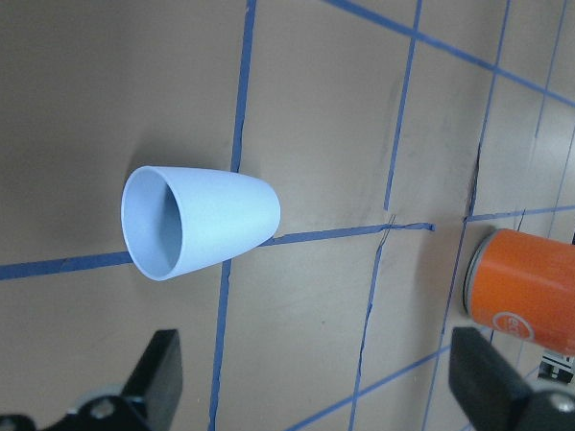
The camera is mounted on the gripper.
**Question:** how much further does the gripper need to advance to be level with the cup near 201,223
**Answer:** Approx. 5.4 in.

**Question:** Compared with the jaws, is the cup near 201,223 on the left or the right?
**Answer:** Hmm, left.

